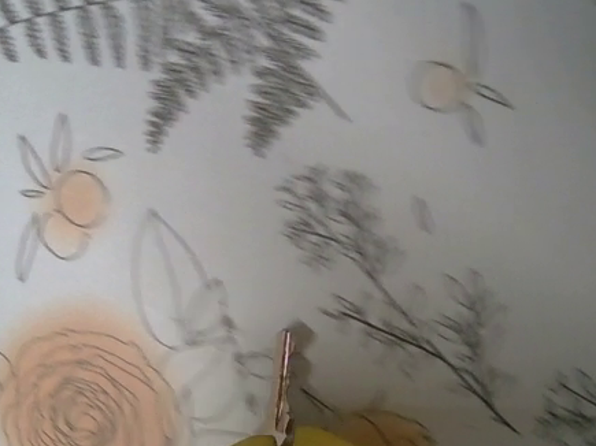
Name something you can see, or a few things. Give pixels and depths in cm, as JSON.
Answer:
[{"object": "key", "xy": [282, 382], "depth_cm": 9.7}]

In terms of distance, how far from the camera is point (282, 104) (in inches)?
3.71

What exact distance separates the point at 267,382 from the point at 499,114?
0.062 m

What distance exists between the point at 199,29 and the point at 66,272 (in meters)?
0.051

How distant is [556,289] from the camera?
9.2 cm

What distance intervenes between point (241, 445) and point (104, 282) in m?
0.040

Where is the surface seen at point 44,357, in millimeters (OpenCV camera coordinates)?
(-50, 27, 101)

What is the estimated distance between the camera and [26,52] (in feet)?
0.321

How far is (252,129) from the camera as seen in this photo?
3.74 inches

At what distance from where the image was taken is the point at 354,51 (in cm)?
9.3

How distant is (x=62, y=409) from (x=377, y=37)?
9.1 centimetres

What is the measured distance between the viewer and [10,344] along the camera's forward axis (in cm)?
10.2

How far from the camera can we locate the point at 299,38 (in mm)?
93

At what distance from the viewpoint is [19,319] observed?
10.1cm

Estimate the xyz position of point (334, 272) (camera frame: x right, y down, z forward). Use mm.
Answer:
(6, 9, 95)
